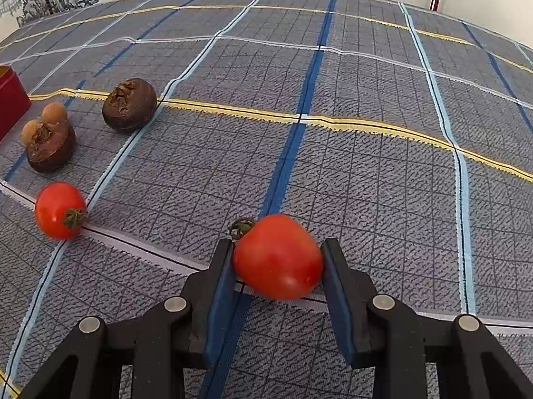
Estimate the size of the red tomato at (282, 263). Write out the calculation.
Real size ~ 3.2 cm
Opposite edges: (250, 230), (310, 291)
Size in pixels = sqrt((310 - 250)**2 + (291 - 230)**2) = 86 px
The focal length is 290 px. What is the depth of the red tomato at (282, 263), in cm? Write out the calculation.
Distance = focal length * real size / size in pixels = 290 * 3.2 / 86 = 10.8 cm
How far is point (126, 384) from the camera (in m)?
0.088
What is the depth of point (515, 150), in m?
0.168
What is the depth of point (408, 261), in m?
0.123
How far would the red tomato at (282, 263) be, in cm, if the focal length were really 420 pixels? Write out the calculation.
Distance = focal length * real size / size in pixels = 420 * 3.2 / 86 = 15.6 cm
